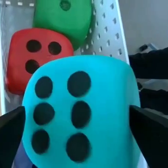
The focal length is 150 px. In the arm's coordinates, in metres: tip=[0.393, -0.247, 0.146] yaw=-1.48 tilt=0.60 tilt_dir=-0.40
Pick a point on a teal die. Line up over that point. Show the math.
Teal die: pixel (81, 112)
Where the gripper would land: (77, 111)
Error right in the image ≈ -0.004 m
Error up in the image ≈ -0.001 m
Image right, in the arm's axes = (cos(yaw), sin(yaw)) = (cos(-1.48), sin(-1.48)) = (0.091, -0.996)
Image up, in the arm's axes = (-sin(yaw), cos(yaw)) = (0.996, 0.091)
Move = error right × image right + error up × image up = -0.004 × (0.091, -0.996) + (-0.001) × (0.996, 0.091) = (-0.001, 0.004) m
Goal = tip + move = (0.393, -0.247) + (-0.001, 0.004) = (0.392, -0.243) m
Length of the move = √((-0.001)² + 0.004²) = 0.004 m
Lined up to begin with (within 0.02 m)? 0.004 < 0.02, so yes
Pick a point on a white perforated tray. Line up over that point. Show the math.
White perforated tray: pixel (114, 32)
Where the gripper would land: (77, 111)
Error right in the image ≈ 0.071 m
Error up in the image ≈ 0.099 m
Image right, in the arm's axes = (cos(yaw), sin(yaw)) = (cos(-1.48), sin(-1.48)) = (0.091, -0.996)
Image up, in the arm's axes = (-sin(yaw), cos(yaw)) = (0.996, 0.091)
Move = error right × image right + error up × image up = 0.071 × (0.091, -0.996) + 0.099 × (0.996, 0.091) = (0.105, -0.062) m
Goal = tip + move = (0.393, -0.247) + (0.105, -0.062) = (0.498, -0.309) m
Length of the move = √(0.105² + (-0.062)²) = 0.122 m
Lined up to begin with (within 0.02 m)? 0.122 ≥ 0.02, so no
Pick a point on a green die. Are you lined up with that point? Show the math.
Green die: pixel (62, 17)
Where the gripper would land: (77, 111)
Error right in the image ≈ 0.012 m, ignoring height (the point only appears left of the landing spot because of the viewpoint)
Error up in the image ≈ 0.126 m
Image right, in the arm's axes = (cos(yaw), sin(yaw)) = (cos(-1.48), sin(-1.48)) = (0.091, -0.996)
Image up, in the arm's axes = (-sin(yaw), cos(yaw)) = (0.996, 0.091)
Move = error right × image right + error up × image up = 0.012 × (0.091, -0.996) + 0.126 × (0.996, 0.091) = (0.127, 0.000) m
Goal = tip + move = (0.393, -0.247) + (0.127, 0.000) = (0.520, -0.247) m
Length of the move = √(0.127² + 0.000²) = 0.127 m
Lined up (within 0.02 m)? 0.127 ≥ 0.02, so no
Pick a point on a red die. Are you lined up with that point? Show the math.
Red die: pixel (37, 58)
Where the gripper would land: (77, 111)
Error right in the image ≈ -0.022 m
Error up in the image ≈ 0.061 m
Image right, in the arm's axes = (cos(yaw), sin(yaw)) = (cos(-1.48), sin(-1.48)) = (0.091, -0.996)
Image up, in the arm's axes = (-sin(yaw), cos(yaw)) = (0.996, 0.091)
Move = error right × image right + error up × image up = -0.022 × (0.091, -0.996) + 0.061 × (0.996, 0.091) = (0.059, 0.027) m
Goal = tip + move = (0.393, -0.247) + (0.059, 0.027) = (0.452, -0.220) m
Length of the move = √(0.059² + 0.027²) = 0.065 m
Lined up (within 0.02 m)? 0.065 ≥ 0.02, so no
